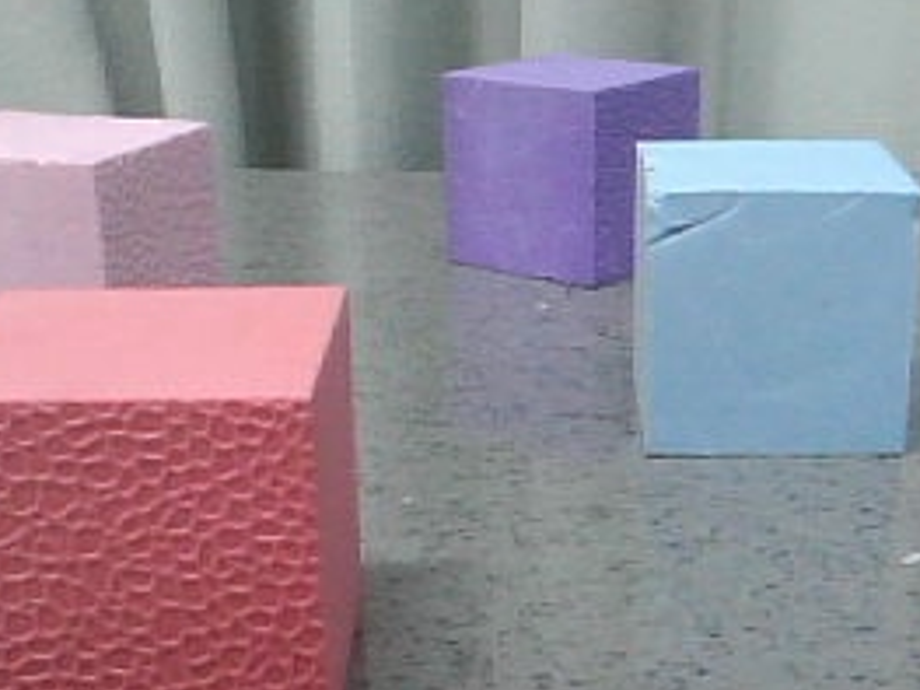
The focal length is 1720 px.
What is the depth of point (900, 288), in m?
0.38
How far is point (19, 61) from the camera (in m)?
0.68
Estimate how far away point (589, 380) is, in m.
0.54
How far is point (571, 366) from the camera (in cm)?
54.2
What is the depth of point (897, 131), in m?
0.69
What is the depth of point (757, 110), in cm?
72.8
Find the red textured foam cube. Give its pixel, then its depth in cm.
(124, 516), 24.9 cm
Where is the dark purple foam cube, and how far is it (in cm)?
(536, 155), 52.3 cm
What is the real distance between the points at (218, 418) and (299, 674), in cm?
4.1
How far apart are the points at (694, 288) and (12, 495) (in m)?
0.18
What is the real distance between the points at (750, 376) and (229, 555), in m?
0.17
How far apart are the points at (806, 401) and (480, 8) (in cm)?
46.0
